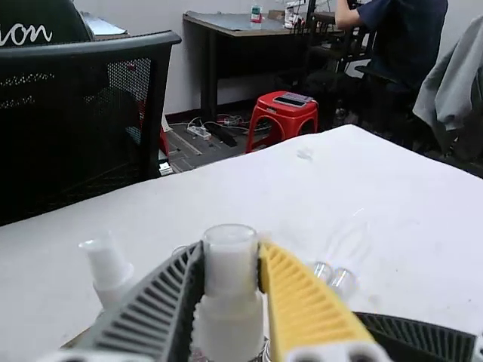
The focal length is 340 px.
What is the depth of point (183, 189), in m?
0.51
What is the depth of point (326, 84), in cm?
188.8
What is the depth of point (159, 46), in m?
0.53
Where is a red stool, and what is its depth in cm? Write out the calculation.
Pixel: (287, 118)
Edge pixels: (250, 126), (317, 105)
Apparent size = √((317 - 250)² + (126 - 105)²) = 70 px
Actual size ≈ 37.7 cm
Depth = focal length × actual size / apparent size = 340 × 37.7 / 70 = 183.1 cm
